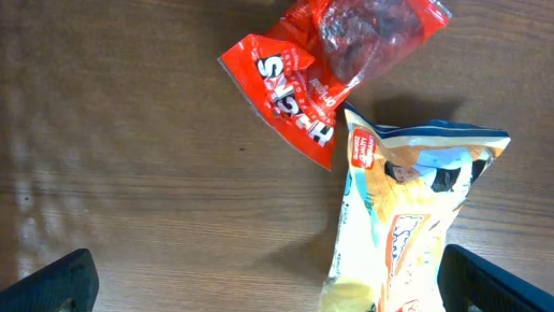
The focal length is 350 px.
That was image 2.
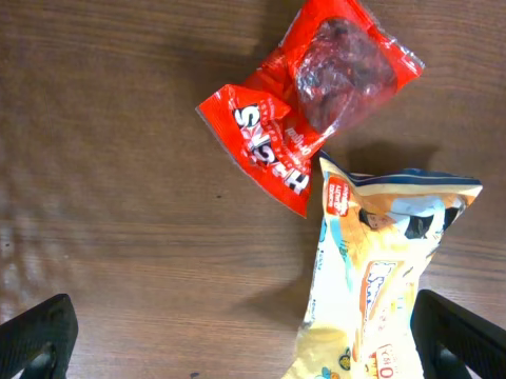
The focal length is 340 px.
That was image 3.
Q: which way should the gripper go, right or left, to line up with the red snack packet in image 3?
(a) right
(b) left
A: a
